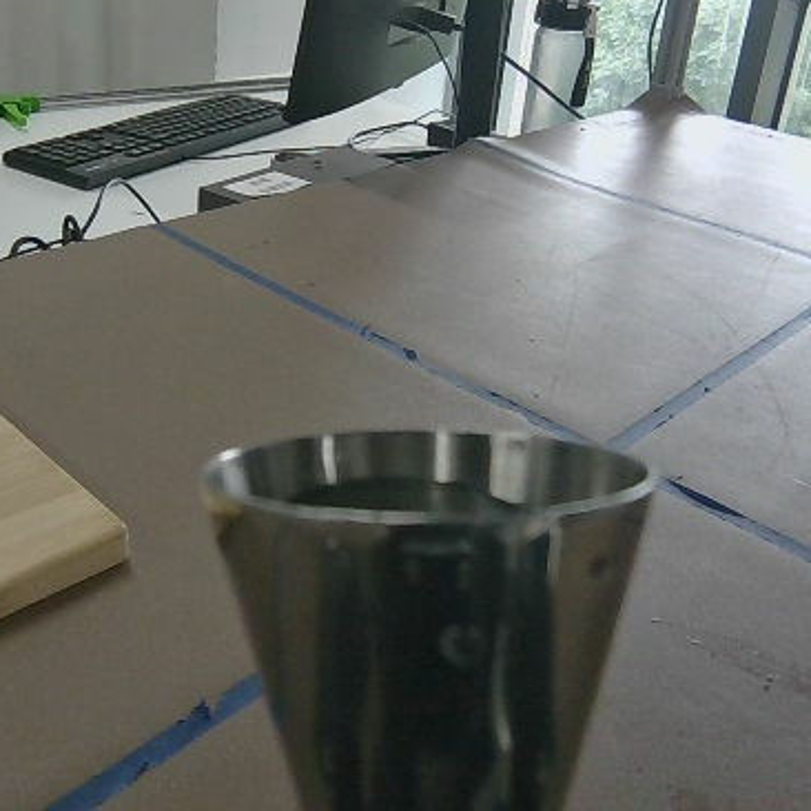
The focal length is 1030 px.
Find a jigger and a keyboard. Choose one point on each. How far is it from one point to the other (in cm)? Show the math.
Jigger: at (428, 577), depth ≈ 9.2 cm
Keyboard: at (127, 147), depth ≈ 125.3 cm
Difference across the image ≈ 32.3 cm
Depth difference = 125.3 − 9.2 = 116.1 cm
Total distance = √(difference across the image² + depth difference²) = √(32.3² + 116.1²) = 120.5 cm
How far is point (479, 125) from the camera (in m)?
1.16
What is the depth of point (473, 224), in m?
0.85
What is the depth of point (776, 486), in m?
0.52
